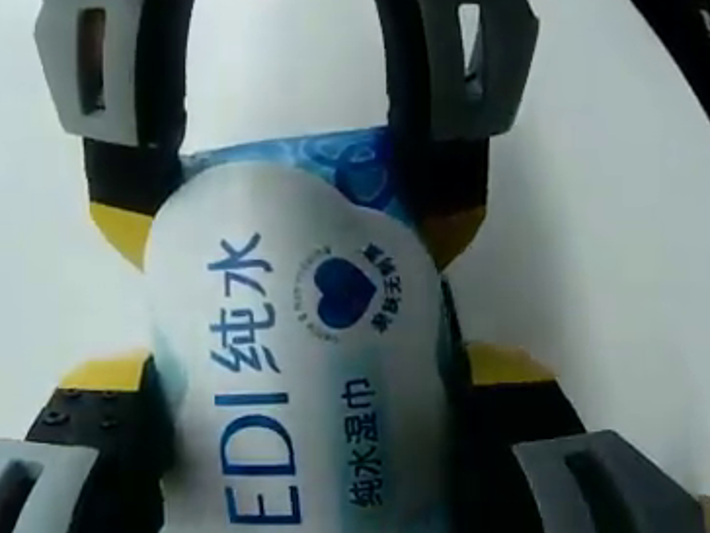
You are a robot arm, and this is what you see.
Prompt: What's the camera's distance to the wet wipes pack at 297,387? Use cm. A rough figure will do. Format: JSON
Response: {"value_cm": 9}

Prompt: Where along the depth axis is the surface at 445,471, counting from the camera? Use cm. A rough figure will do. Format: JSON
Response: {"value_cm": 9}

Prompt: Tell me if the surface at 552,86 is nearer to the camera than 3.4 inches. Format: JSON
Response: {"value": false}

